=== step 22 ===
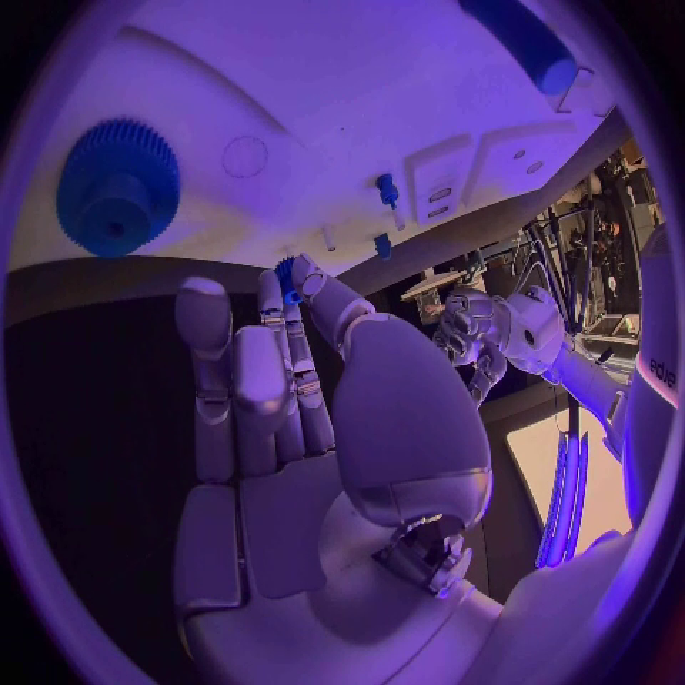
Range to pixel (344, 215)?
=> 15.8 cm.
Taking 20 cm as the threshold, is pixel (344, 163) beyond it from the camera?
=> No.
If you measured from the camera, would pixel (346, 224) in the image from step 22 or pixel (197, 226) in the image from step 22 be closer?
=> Pixel (197, 226) in the image from step 22.
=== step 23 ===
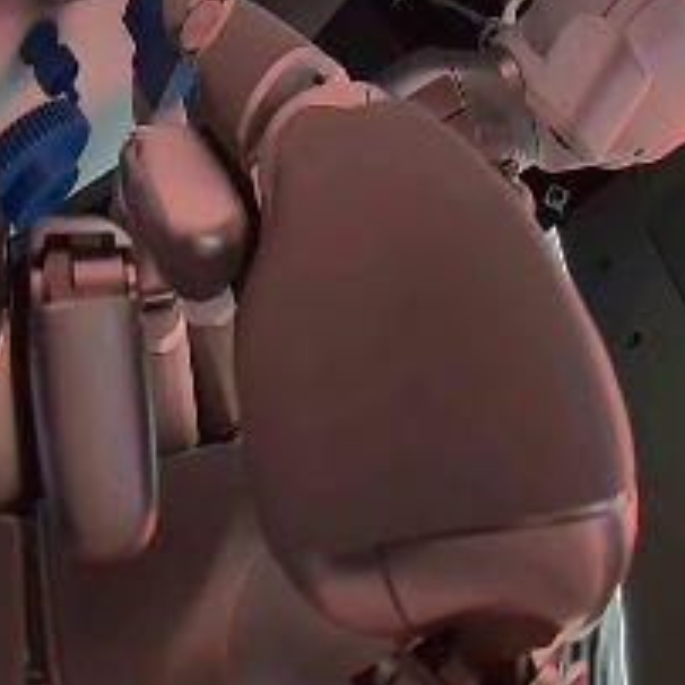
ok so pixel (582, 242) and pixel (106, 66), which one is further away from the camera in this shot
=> Pixel (582, 242).
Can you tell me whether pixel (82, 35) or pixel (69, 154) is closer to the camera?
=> Pixel (82, 35).
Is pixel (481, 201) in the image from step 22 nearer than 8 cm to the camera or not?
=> No.
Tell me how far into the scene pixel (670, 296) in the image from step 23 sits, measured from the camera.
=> 190.7 cm.
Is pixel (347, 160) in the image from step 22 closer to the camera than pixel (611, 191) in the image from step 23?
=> Yes.
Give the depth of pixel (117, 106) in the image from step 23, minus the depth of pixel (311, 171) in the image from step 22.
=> 10.3 cm.
